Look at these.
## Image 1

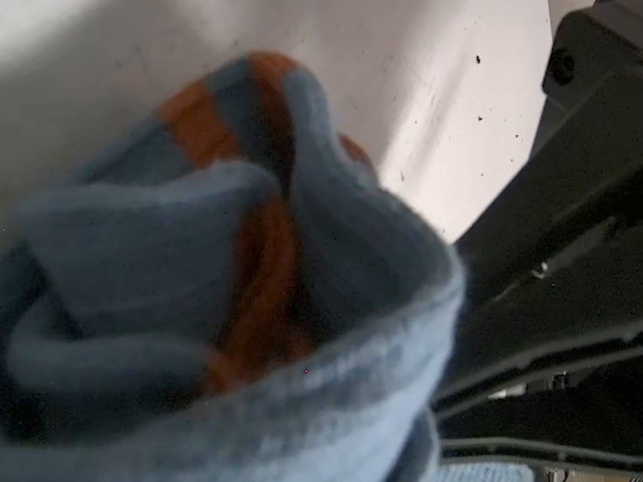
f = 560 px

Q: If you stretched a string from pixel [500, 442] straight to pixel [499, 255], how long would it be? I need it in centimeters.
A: Approximately 3.2 cm.
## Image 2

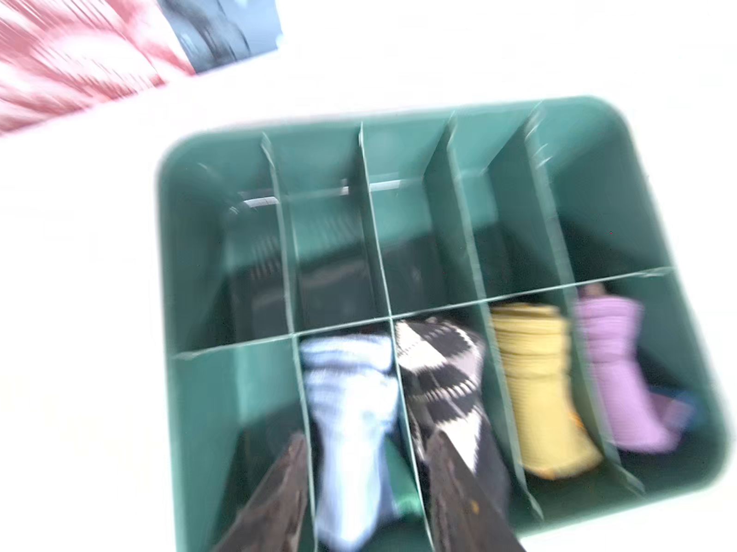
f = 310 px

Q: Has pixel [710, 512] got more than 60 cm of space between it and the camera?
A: No.
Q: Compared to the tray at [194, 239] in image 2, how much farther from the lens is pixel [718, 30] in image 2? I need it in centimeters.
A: 12.8 cm behind.
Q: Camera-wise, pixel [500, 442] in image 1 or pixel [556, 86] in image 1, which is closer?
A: The nearer one is pixel [500, 442] in image 1.
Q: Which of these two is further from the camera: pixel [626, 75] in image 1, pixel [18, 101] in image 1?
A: Pixel [626, 75] in image 1, it's more distant.
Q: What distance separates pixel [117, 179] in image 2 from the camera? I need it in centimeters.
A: About 25.9 cm from the camera.
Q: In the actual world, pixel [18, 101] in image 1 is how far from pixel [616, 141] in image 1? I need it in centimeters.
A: Roughly 9.1 cm.
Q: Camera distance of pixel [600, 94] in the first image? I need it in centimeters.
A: It's roughly 10.2 cm from the lens.
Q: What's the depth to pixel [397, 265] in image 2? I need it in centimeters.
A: 26.3 cm or so.
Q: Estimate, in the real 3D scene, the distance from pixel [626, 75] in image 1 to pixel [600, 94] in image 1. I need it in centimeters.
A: approx 0.6 cm
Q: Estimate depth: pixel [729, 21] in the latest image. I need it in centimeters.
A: The camera is 33.7 cm from pixel [729, 21] in the latest image.
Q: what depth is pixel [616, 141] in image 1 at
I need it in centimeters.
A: Around 9.6 cm.
